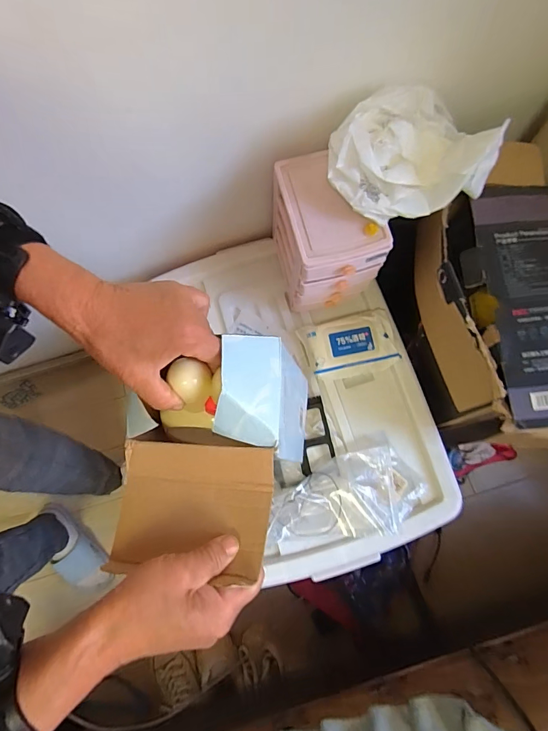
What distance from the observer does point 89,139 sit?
0.530 meters

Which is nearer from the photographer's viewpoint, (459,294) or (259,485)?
(259,485)

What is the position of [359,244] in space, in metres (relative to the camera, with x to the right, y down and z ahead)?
(0.122, -0.174, 0.558)

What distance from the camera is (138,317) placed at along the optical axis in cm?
29.6

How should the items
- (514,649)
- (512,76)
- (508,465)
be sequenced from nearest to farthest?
(514,649) < (512,76) < (508,465)

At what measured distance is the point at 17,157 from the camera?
529 mm

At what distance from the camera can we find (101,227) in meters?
0.651

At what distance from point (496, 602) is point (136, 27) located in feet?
3.872

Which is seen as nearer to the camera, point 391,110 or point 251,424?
point 251,424

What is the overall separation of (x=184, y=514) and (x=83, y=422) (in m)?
0.872

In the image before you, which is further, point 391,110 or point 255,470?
point 391,110

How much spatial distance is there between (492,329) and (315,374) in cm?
28.9

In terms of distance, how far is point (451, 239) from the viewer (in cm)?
58.9

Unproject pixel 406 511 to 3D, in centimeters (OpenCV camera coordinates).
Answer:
(21.9, 24.2, 64.3)

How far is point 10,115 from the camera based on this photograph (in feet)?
1.582

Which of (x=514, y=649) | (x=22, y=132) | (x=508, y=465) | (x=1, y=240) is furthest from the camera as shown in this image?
(x=508, y=465)

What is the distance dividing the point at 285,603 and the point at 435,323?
2.661 feet

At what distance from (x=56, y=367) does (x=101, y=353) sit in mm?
974

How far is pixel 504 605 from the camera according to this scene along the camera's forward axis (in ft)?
2.758

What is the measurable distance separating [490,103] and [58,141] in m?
0.762

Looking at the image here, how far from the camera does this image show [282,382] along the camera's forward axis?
0.352 meters

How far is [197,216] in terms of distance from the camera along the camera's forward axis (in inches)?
26.80

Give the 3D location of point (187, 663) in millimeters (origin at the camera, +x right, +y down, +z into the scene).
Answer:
(-202, 697, 909)
